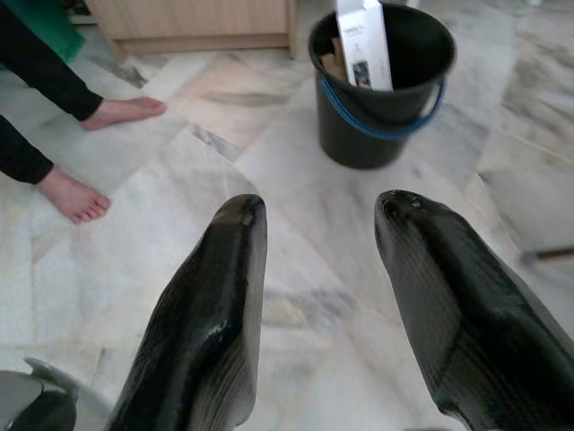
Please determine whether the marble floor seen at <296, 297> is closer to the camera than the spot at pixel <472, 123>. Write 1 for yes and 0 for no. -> 1
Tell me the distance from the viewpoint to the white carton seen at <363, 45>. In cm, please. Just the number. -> 79.3
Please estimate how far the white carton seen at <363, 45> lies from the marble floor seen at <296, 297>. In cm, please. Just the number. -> 56.1
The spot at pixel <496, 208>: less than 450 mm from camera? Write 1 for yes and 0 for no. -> 0
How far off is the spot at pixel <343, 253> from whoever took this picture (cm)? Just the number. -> 80.0
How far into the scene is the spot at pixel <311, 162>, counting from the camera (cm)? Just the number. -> 92.9
